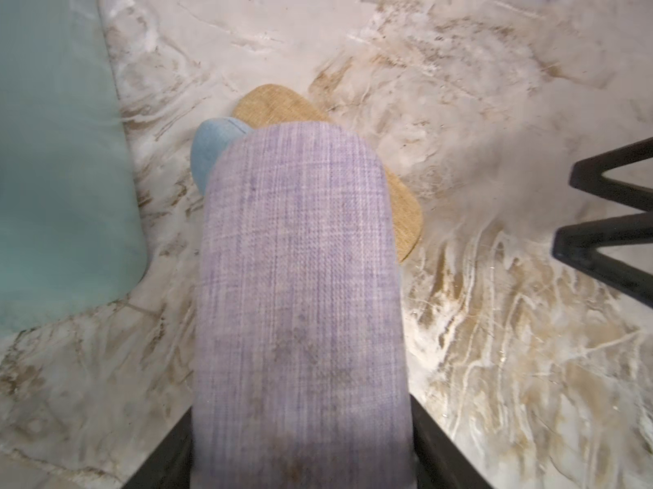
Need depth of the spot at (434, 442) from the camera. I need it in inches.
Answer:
~2.8 inches
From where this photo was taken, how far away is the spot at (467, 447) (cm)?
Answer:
~19.5 centimeters
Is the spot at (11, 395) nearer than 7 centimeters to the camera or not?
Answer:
nope
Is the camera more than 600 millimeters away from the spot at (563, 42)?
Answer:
nope
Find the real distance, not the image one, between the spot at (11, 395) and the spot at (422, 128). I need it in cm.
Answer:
~34.9 centimeters
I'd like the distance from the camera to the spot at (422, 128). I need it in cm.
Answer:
~25.5 centimeters
